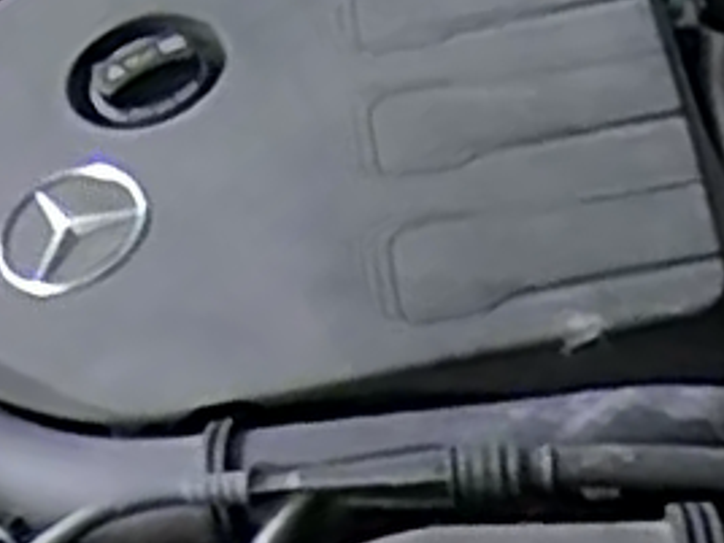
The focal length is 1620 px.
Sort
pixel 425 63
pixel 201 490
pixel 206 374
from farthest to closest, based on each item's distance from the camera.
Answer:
pixel 425 63
pixel 206 374
pixel 201 490

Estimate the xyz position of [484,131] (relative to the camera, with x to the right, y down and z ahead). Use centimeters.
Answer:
(5.0, -5.7, 66.7)

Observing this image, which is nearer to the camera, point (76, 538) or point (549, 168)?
point (76, 538)

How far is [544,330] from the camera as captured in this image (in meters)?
0.596

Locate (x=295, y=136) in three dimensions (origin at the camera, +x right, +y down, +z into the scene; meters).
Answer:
(-0.027, -0.056, 0.675)

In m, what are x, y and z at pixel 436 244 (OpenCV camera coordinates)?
(0.029, -0.010, 0.638)

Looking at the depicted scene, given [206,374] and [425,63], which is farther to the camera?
[425,63]

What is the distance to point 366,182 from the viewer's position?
654 mm

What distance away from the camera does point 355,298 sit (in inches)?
24.79

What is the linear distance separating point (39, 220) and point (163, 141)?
0.211ft

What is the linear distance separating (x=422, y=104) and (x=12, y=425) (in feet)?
0.700

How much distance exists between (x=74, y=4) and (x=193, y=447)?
0.267 m

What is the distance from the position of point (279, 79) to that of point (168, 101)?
1.99 inches

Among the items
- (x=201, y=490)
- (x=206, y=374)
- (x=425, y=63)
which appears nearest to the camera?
(x=201, y=490)

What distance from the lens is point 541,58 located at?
2.255 ft

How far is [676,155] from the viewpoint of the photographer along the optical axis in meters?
0.652

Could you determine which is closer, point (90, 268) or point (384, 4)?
point (90, 268)

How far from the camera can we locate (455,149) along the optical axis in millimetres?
664

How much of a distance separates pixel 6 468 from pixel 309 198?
6.31 inches

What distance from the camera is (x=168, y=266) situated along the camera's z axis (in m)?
0.654

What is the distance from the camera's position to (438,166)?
659mm

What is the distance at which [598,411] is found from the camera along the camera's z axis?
572 millimetres

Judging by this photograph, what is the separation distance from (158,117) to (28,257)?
93 millimetres
